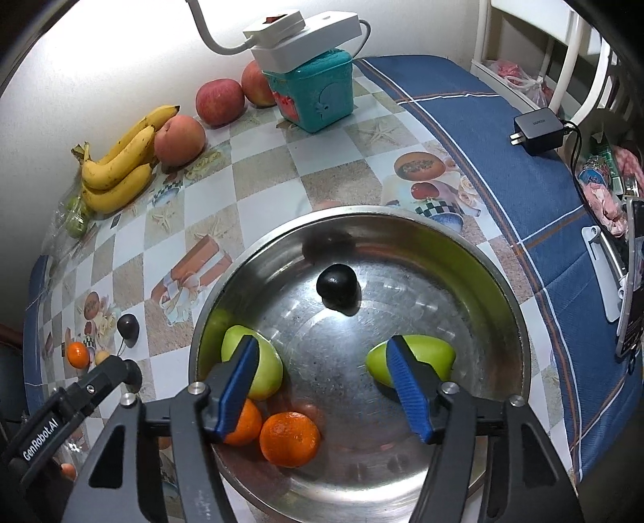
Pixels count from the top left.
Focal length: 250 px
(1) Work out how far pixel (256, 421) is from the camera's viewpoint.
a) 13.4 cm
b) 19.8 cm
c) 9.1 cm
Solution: a) 13.4 cm
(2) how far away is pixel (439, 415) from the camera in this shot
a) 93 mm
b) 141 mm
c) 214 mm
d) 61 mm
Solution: d) 61 mm
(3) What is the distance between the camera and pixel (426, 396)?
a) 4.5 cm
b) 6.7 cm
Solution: b) 6.7 cm
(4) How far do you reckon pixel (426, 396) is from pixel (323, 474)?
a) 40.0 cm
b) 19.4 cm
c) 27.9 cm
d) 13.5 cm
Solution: d) 13.5 cm
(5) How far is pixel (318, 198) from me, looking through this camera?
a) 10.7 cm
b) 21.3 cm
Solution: b) 21.3 cm
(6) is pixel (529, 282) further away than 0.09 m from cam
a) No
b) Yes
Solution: b) Yes
